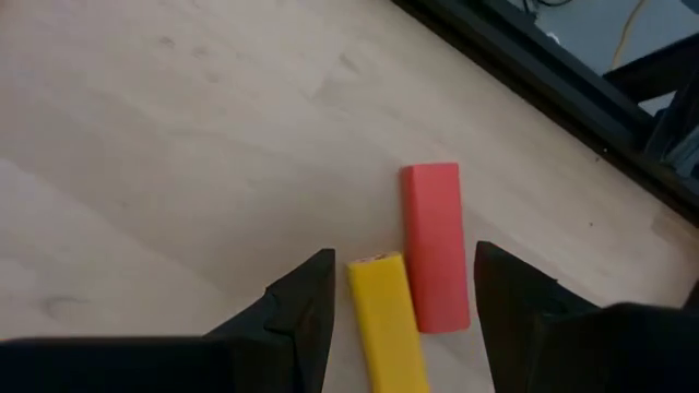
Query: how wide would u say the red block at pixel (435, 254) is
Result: roughly 25mm
